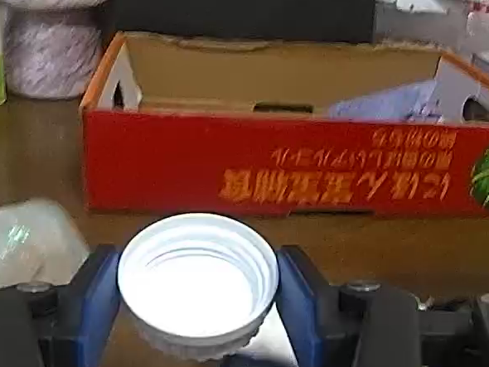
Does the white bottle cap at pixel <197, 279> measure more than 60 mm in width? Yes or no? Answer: No.
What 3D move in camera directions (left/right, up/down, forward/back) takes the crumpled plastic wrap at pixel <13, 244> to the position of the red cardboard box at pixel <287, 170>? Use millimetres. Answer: Right: 134 mm, up: 20 mm, forward: 126 mm.
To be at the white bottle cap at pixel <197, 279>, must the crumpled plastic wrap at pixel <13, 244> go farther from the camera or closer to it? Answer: Closer.
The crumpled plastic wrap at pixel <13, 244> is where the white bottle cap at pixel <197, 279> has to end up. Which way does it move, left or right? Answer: Left.
